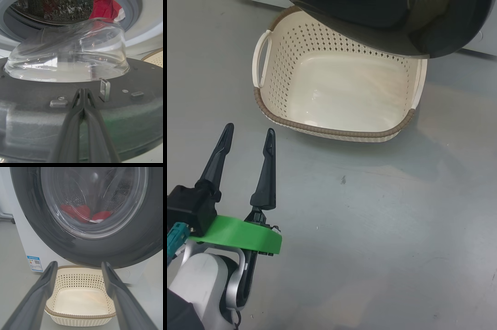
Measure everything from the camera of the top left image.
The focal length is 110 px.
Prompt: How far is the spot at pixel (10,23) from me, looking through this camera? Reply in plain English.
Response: Estimated at 26.9 cm.

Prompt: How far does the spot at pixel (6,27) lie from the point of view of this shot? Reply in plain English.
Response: About 25.8 cm.

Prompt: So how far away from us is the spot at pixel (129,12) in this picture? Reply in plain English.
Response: Around 21.8 cm.

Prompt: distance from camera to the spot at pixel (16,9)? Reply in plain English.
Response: Estimated at 28.3 cm.

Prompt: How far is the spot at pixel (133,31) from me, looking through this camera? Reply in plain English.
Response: I'd say 29.2 cm.

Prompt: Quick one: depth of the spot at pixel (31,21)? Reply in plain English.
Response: Close to 32.4 cm.

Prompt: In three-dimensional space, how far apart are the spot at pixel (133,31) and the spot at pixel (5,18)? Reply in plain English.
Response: Looks like 30.0 cm.

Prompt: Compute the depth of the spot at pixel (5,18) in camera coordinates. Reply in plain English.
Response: Somewhere near 24.9 cm.

